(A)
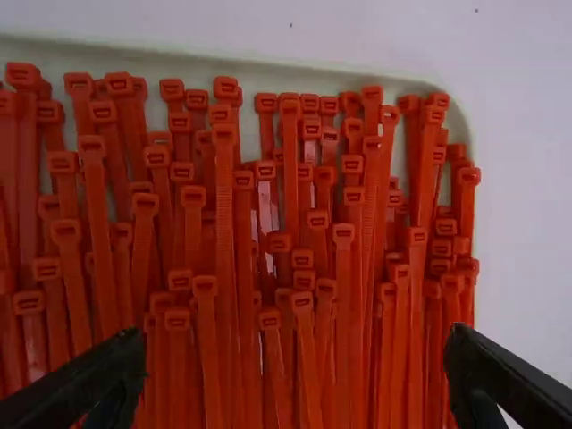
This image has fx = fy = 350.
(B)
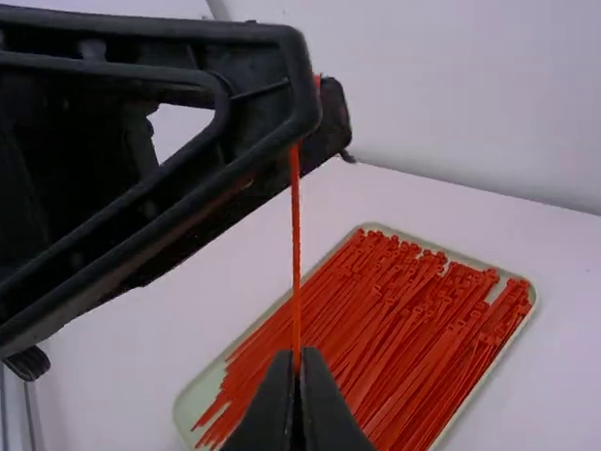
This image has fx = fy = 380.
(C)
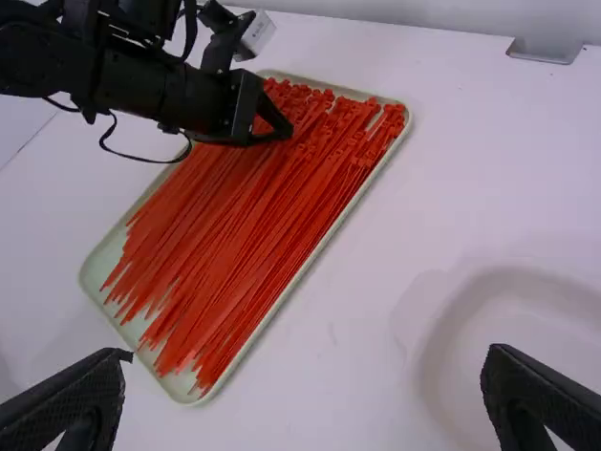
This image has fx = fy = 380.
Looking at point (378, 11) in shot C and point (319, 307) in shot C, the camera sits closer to point (319, 307) in shot C.
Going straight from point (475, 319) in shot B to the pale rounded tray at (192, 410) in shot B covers 337 mm.
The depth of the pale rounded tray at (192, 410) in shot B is 446 mm.
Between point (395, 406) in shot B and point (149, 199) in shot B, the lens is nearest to point (149, 199) in shot B.
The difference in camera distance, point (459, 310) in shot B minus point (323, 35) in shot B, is -220 mm.
